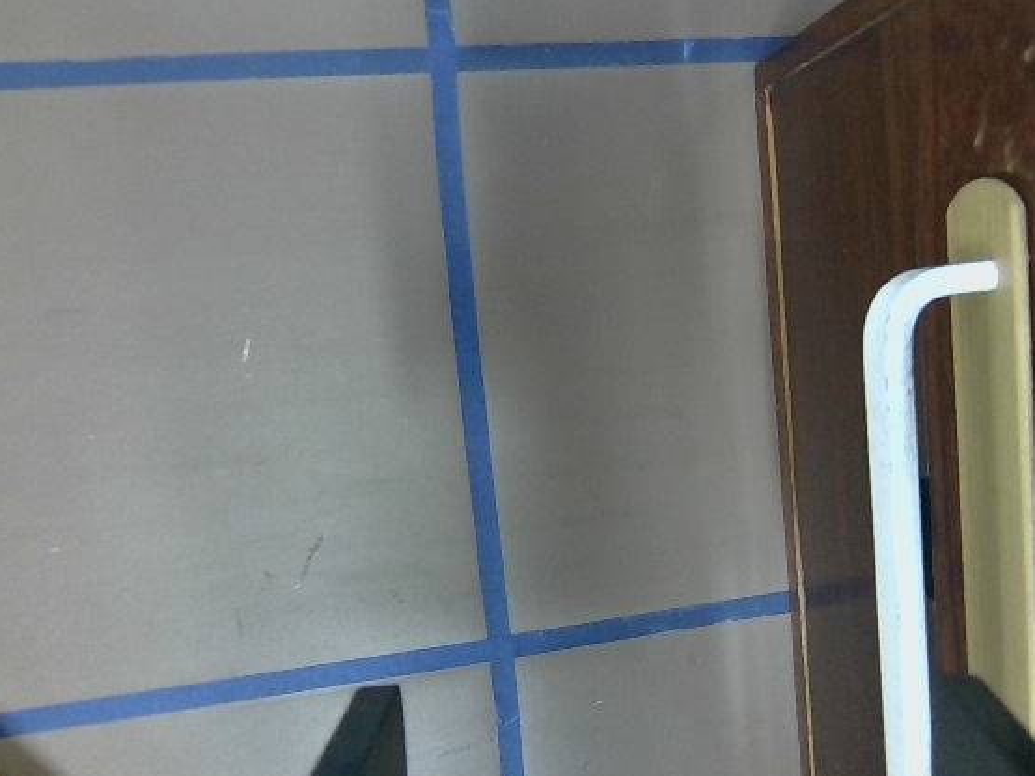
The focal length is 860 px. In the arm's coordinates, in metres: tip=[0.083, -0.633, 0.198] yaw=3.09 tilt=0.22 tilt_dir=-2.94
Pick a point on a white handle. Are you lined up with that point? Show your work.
White handle: at (894, 312)
Spot straight below the gripper: (523, 501)
Error right in the picture: about 0.073 m
Error up in the picture: about 0.072 m
Picture right, in the arm's axes = (cos(yaw), sin(yaw)) = (cos(3.09), sin(3.09)) = (-0.999, 0.052)
Picture up, in the arm's axes = (-sin(yaw), cos(yaw)) = (-0.052, -0.999)
Move = error right * picture right + error up * picture up = 0.073 * (-0.999, 0.052) + 0.072 * (-0.052, -0.999) = (-0.077, -0.068) m
Goal = tip + move = (0.083, -0.633) + (-0.077, -0.068) = (0.006, -0.701) m
Distance to move = sqrt((-0.077)^2 + (-0.068)^2) = 0.103 m
Lined up (within 0.02 m)? 0.103 >= 0.02, so no
